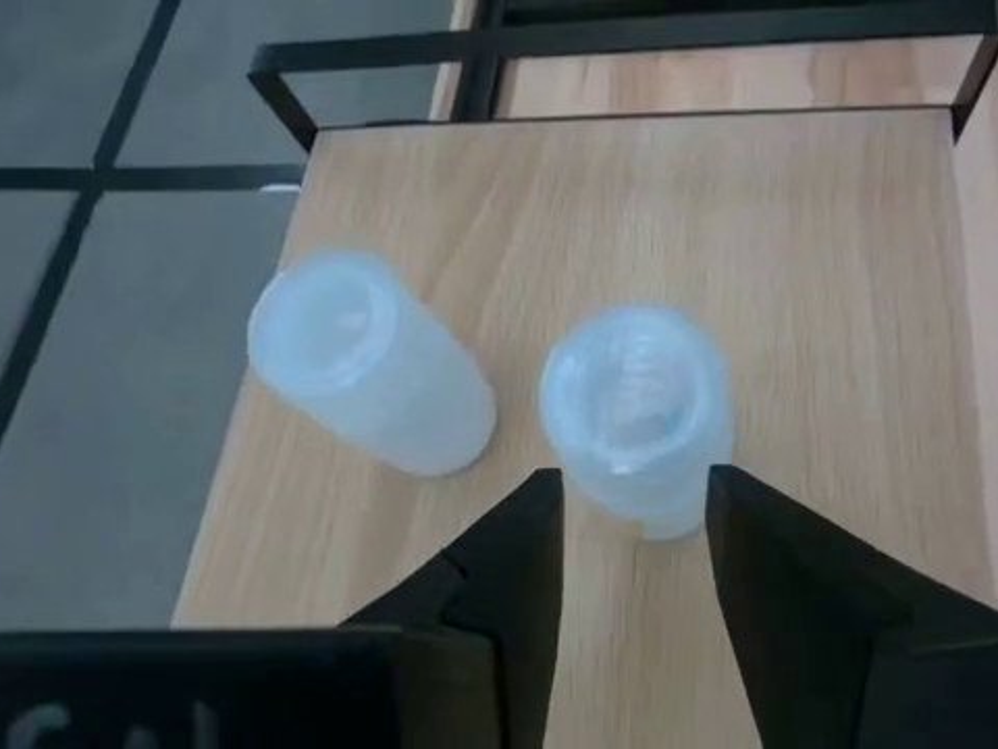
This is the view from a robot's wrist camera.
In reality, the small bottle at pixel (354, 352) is 31 mm wide.
